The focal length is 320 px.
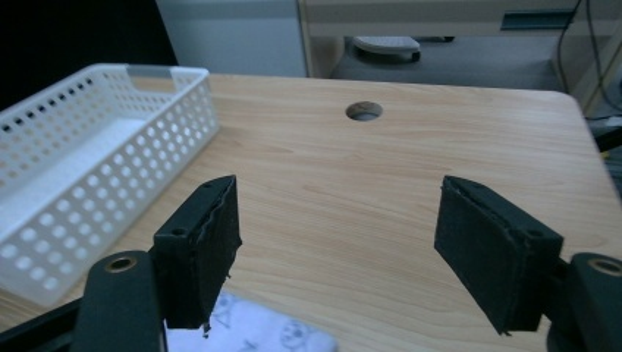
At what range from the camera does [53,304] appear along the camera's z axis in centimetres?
26.3

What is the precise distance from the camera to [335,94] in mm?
471

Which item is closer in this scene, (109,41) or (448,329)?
(448,329)

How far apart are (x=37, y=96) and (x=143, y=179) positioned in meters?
0.214

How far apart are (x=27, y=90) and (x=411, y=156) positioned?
1.222m

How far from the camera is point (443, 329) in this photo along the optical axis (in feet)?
0.698

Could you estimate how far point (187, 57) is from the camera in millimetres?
1640

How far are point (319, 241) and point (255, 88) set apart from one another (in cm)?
32.5

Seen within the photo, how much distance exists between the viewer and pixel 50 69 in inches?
41.29

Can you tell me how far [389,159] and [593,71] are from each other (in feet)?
4.349

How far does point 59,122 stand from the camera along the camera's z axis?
0.420 meters

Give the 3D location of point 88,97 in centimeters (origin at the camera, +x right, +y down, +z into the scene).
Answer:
(-31.6, -11.1, 45.1)

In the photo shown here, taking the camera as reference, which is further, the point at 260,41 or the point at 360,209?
the point at 260,41

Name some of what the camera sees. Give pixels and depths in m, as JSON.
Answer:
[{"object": "cloth", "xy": [250, 330], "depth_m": 0.204}, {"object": "basket", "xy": [157, 144], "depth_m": 0.334}]

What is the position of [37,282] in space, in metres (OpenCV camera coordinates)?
(-0.213, 0.084, 0.247)

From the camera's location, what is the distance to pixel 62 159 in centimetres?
42.8

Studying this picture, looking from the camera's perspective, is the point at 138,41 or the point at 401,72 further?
the point at 401,72

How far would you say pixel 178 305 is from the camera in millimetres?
70
